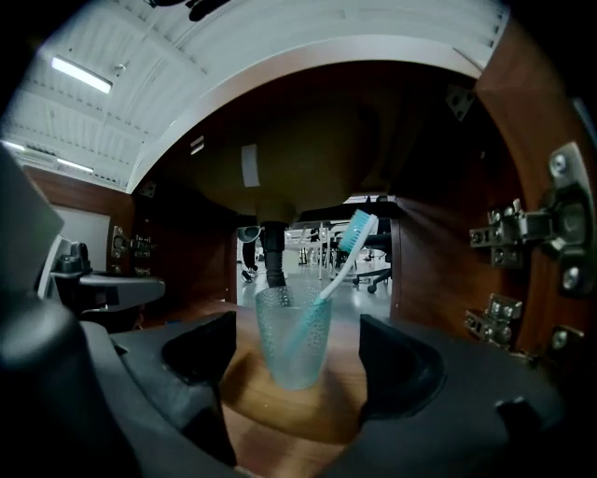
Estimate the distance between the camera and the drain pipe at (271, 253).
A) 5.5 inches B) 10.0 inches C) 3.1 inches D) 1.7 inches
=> B) 10.0 inches
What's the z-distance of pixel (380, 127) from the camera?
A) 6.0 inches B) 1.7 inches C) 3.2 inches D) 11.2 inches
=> A) 6.0 inches
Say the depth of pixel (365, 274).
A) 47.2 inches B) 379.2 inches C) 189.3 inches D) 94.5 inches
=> A) 47.2 inches
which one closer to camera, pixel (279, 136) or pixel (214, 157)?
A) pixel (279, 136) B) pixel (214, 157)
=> A) pixel (279, 136)
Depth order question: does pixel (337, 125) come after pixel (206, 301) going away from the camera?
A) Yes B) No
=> B) No
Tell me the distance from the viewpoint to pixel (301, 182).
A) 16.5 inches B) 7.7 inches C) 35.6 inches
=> B) 7.7 inches
